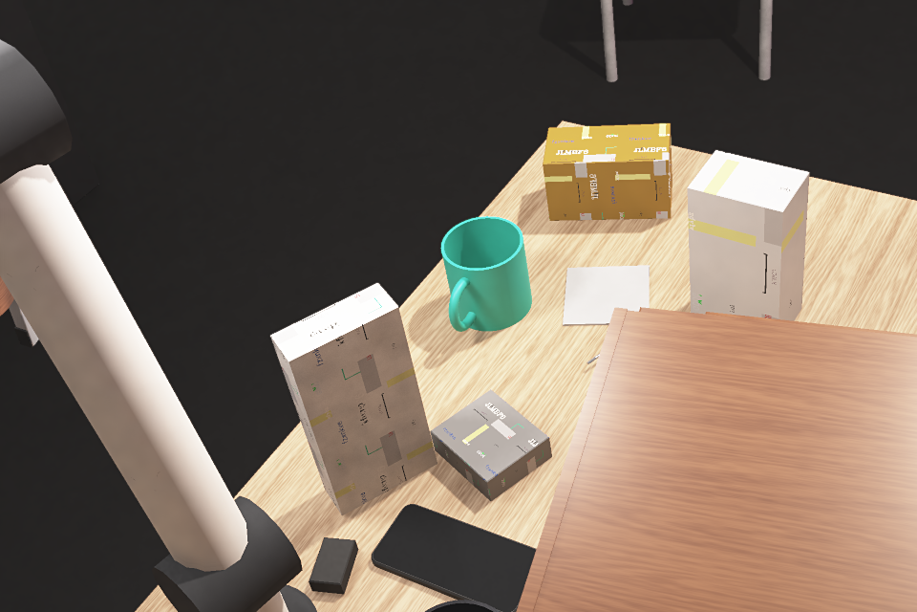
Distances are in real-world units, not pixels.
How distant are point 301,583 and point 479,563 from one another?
0.517 feet

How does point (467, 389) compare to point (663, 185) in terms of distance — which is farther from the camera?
point (663, 185)

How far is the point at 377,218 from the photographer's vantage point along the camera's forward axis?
9.376ft

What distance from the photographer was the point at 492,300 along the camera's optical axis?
1230 millimetres

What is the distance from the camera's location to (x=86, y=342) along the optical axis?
778 millimetres

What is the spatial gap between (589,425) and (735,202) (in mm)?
635

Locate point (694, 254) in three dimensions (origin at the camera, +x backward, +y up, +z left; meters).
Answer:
(-1.161, 0.049, -0.225)

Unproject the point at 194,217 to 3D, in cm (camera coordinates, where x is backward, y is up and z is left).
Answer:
(-296.8, 21.5, 64.2)

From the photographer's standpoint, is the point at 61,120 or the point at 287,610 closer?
the point at 61,120

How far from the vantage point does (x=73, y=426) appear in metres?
2.502

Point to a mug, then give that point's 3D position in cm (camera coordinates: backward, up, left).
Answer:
(488,287), at (-121.7, 1.9, -3.0)

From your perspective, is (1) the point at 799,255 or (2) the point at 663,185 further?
(2) the point at 663,185

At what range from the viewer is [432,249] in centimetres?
274.7

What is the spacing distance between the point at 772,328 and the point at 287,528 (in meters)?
0.679

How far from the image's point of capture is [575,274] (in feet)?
4.262

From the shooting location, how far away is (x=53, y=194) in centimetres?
74.2

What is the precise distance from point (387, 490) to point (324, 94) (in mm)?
2309

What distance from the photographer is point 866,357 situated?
50.8cm
